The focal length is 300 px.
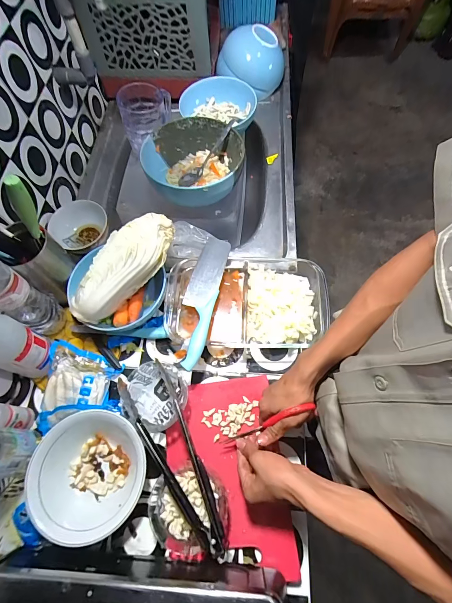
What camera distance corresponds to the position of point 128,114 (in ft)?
1.941

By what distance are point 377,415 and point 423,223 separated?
161.0 centimetres

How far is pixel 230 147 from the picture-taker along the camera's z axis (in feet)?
2.028

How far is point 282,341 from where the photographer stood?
1.734 feet

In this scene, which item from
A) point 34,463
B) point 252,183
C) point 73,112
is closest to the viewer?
point 34,463

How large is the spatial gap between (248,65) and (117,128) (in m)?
0.349

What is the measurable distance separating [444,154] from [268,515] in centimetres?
52.5

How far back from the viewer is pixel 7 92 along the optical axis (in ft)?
1.575

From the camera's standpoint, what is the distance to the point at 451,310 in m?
0.265

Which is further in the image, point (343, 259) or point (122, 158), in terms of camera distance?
point (343, 259)

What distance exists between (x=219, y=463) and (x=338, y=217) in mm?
1419

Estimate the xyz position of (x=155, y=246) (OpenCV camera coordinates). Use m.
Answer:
(-0.114, -0.090, 0.490)

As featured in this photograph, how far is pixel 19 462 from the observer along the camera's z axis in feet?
1.412

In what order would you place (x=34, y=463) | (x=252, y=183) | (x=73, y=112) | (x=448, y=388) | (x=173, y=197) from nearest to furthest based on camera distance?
(x=448, y=388)
(x=34, y=463)
(x=173, y=197)
(x=73, y=112)
(x=252, y=183)

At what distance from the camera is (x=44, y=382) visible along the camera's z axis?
0.530 metres

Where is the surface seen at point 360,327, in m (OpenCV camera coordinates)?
(0.171, 0.033, 0.384)

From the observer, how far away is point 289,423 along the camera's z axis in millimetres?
421

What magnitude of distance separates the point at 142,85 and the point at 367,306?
0.587 metres

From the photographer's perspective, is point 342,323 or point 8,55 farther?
point 8,55

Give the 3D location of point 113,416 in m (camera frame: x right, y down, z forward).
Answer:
(-0.176, 0.179, 0.471)

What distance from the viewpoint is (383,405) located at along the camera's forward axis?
30.6 cm

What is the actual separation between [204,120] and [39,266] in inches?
16.36

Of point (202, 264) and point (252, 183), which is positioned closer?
point (202, 264)
